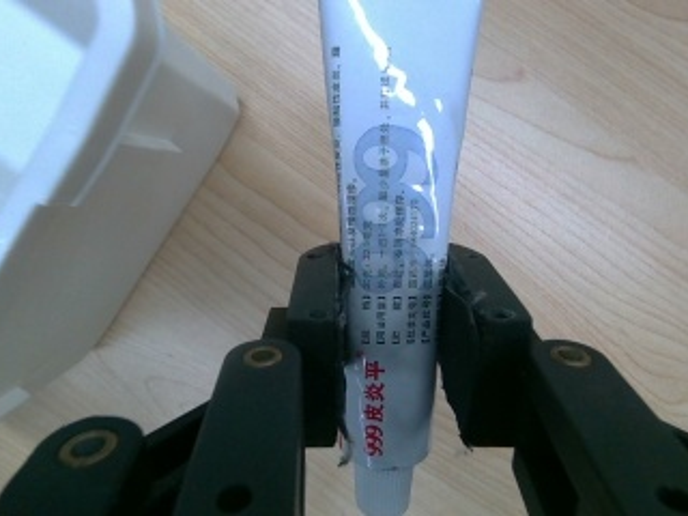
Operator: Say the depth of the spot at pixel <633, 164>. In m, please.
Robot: Estimated at 0.211 meters.
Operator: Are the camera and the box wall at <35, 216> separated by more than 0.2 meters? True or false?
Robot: false
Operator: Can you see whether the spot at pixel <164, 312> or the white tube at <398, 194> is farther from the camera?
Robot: The farther one is the spot at pixel <164, 312>.
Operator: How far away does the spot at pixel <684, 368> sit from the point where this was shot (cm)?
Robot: The camera is 22.5 centimeters from the spot at pixel <684, 368>.
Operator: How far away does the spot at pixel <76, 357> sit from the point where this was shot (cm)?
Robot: Close to 21.2 centimeters.
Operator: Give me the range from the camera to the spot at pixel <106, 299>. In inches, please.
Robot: Around 7.8 inches.
